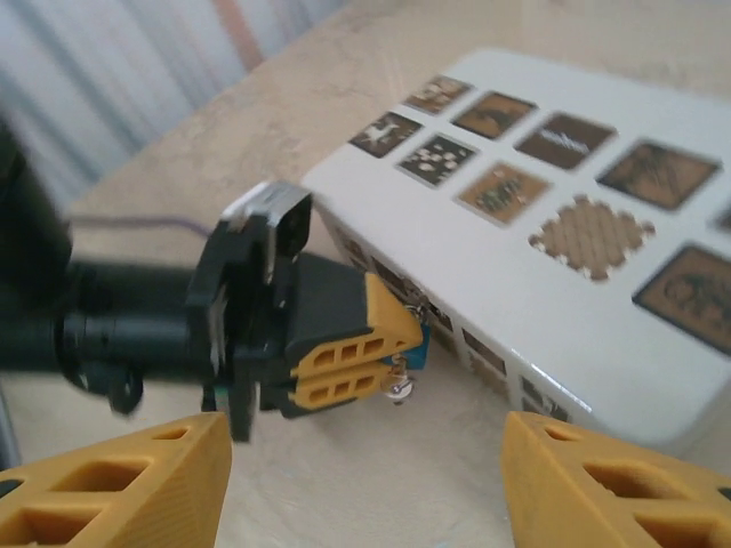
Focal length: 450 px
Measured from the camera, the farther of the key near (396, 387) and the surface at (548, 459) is the key near (396, 387).
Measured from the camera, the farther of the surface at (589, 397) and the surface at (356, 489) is the surface at (356, 489).
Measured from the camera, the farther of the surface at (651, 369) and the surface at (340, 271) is the surface at (340, 271).
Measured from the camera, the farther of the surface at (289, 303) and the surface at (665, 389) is the surface at (289, 303).
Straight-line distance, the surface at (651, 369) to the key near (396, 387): 11.6 cm.
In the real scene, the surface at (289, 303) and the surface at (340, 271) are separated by 3.0 cm, point to point.
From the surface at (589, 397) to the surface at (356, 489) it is 14.2 cm.
